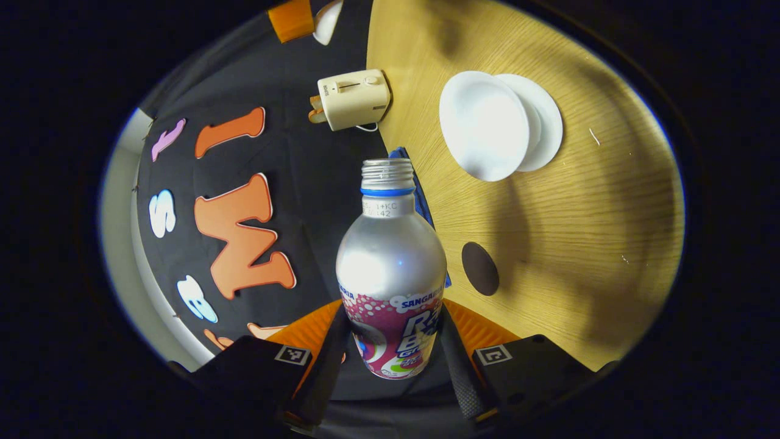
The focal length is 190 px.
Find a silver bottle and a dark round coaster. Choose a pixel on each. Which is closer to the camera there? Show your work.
Silver bottle: pixel (390, 256), depth ≈ 8.5 cm
Dark round coaster: pixel (479, 268), depth ≈ 28.5 cm
Compare the depths: 8.5 < 28.5
Closer: silver bottle
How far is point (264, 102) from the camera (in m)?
0.413
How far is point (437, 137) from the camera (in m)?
0.278
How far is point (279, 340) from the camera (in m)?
0.073
